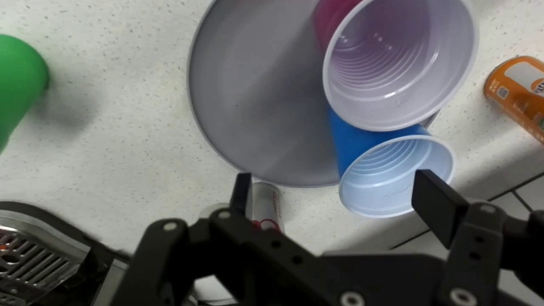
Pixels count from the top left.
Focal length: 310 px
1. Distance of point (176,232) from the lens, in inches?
Approximately 4 in.
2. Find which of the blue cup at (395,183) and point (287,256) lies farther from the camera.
The blue cup at (395,183).
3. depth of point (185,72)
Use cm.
30 cm from the camera.
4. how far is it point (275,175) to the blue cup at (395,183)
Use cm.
15 cm or so.
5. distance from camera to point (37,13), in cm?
The camera is 26 cm from point (37,13).
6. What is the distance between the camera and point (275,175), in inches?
It's about 15 in away.
